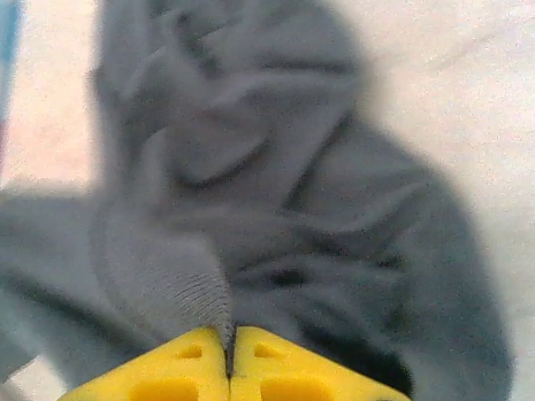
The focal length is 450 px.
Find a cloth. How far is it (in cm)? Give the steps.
Pixel: (252, 205)
Edges: (97, 101), (505, 398)
Size in pixels = √((505 − 97)² + (398 − 101)²) = 505 px
Physical size ≈ 38.6 cm
Distance = focal length × physical size / size in pixels = 450 × 38.6 / 505 = 34.4 cm
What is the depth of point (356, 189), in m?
0.286
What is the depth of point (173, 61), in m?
0.371
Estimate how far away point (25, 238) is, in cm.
16.5
